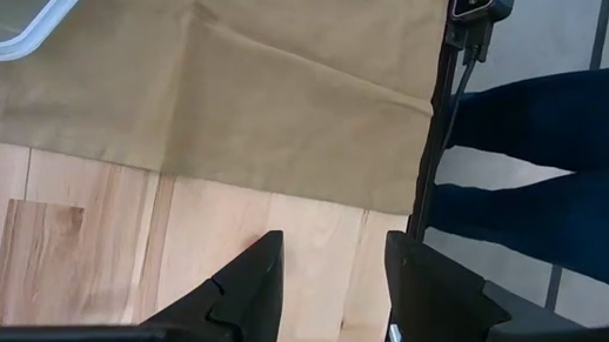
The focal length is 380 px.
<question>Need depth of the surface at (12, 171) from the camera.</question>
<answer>around 245 millimeters</answer>
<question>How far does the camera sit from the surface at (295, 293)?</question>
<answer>around 324 millimeters</answer>
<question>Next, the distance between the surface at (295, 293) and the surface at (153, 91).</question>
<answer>around 197 millimeters</answer>
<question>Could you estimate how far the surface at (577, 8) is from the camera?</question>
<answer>around 1631 millimeters</answer>
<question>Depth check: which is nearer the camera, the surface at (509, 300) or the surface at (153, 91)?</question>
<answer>the surface at (509, 300)</answer>
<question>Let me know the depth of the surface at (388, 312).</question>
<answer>around 362 millimeters</answer>
